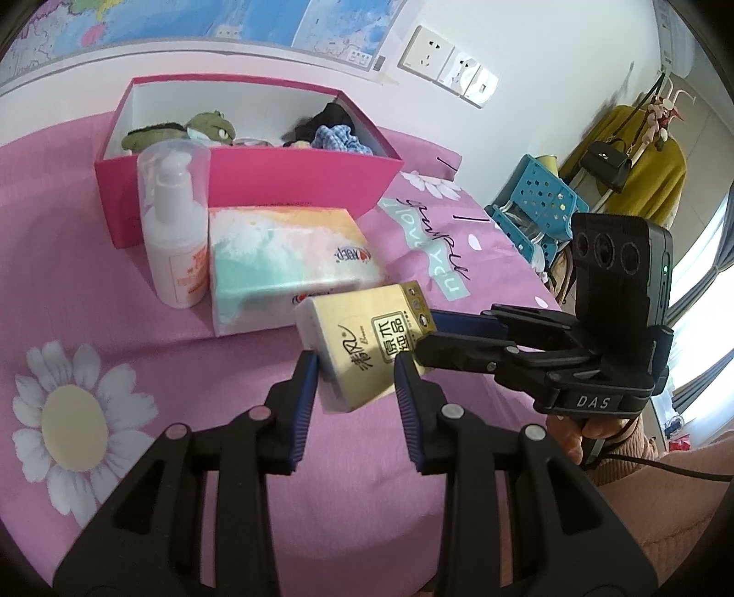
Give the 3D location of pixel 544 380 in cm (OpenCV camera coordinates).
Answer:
(8.1, 3.9, 9.6)

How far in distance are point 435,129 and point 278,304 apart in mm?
509

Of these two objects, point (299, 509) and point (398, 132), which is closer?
point (299, 509)

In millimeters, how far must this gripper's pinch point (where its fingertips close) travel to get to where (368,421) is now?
85

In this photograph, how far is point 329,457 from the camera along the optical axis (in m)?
0.163

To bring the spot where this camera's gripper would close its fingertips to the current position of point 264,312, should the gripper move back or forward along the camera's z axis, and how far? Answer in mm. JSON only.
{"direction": "forward", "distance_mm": 45}

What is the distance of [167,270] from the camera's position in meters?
0.149

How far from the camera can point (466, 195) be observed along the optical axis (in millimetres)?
536

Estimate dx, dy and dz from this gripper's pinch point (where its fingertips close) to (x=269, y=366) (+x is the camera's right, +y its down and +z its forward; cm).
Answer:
(-6.1, 1.9, 5.6)

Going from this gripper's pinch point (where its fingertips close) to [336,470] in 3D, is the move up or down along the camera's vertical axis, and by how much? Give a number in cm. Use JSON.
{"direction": "down", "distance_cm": 8.4}

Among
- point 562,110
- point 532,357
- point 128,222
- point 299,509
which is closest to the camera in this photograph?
point 532,357

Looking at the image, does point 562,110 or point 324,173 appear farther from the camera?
point 562,110

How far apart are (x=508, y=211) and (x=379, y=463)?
2.943 ft

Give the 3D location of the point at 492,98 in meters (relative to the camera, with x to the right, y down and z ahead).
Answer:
(0.303, -0.421, 0.465)

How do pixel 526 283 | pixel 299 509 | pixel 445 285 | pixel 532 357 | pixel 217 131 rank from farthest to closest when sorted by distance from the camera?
pixel 526 283
pixel 445 285
pixel 217 131
pixel 299 509
pixel 532 357

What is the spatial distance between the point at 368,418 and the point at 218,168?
0.701 ft

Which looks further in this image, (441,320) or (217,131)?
(217,131)

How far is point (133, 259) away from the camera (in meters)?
0.183

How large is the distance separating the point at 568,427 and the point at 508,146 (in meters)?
0.749

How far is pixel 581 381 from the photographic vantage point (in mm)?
89

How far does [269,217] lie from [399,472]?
0.687 ft

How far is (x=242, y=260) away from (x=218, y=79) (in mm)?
254

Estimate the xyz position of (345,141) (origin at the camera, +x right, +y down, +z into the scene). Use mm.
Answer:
(-12, -161, 278)

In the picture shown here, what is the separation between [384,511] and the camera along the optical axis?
0.148 meters

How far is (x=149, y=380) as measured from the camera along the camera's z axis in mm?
141

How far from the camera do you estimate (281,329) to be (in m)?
0.208

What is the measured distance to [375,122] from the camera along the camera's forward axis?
0.433 meters
